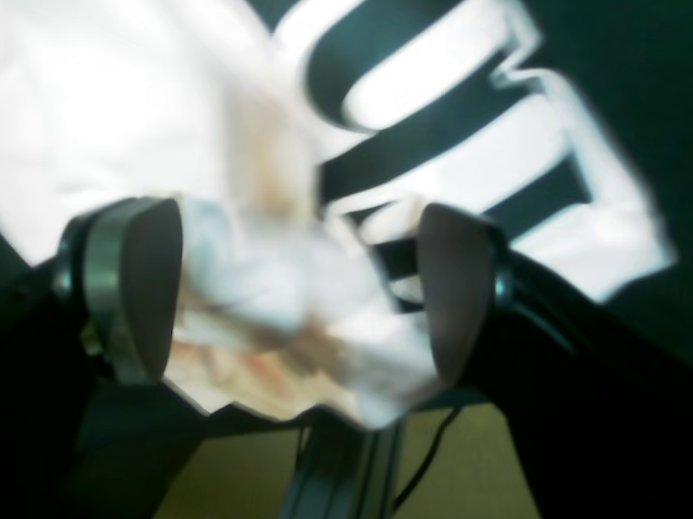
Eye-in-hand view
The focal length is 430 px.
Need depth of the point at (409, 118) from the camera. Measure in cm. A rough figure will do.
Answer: approximately 16 cm
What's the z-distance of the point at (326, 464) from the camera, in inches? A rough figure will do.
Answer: approximately 13 in
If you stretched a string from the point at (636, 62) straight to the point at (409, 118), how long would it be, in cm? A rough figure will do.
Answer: approximately 7 cm
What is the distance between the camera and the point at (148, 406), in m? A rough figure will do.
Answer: approximately 0.29 m
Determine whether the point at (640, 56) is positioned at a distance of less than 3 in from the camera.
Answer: no
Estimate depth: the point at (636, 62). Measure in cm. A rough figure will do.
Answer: approximately 14 cm
